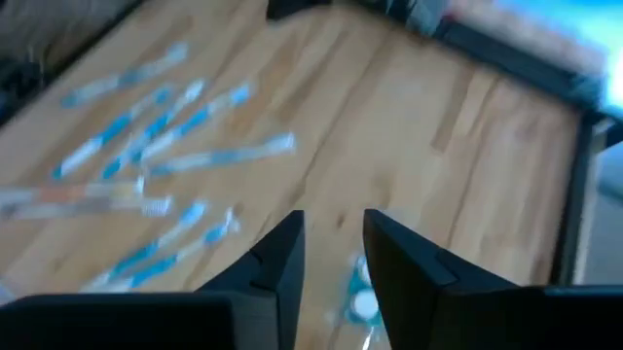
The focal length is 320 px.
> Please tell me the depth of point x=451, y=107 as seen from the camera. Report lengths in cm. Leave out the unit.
50.2
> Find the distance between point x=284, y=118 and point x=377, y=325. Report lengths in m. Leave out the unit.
0.298
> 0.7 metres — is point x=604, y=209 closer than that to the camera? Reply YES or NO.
YES.
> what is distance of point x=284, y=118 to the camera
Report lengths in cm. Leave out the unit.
46.2
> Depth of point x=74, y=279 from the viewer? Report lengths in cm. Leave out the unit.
35.4
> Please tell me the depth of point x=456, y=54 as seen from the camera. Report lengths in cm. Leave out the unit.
54.6
